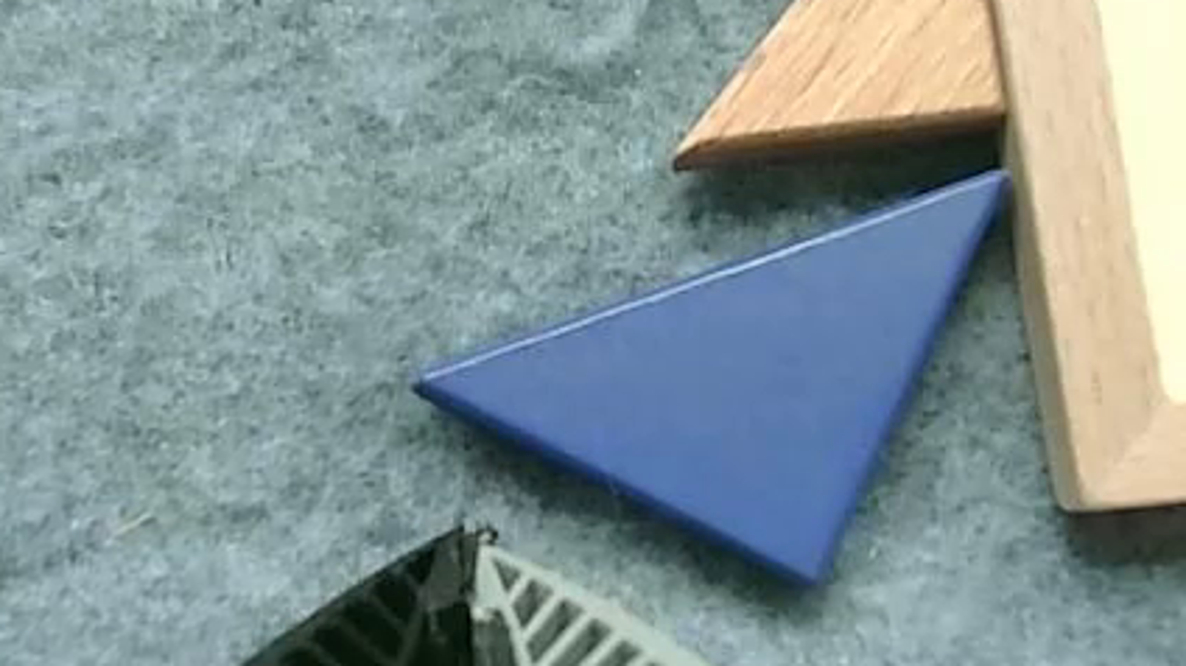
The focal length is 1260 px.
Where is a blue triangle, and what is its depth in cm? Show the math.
Location: (753, 387)
Edges: (708, 274), (815, 581)
Apparent size = sqrt((815 - 708)^2 + (581 - 274)^2) = 325 px
Physical size: about 3.3 cm
Distance = focal length * physical size / apparent size = 1260 * 3.3 / 325 = 12.8 cm
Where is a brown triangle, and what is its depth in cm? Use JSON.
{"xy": [879, 48], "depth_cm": 13.2}
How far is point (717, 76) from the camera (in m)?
0.142
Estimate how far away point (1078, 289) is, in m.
0.132
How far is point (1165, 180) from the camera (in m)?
0.133
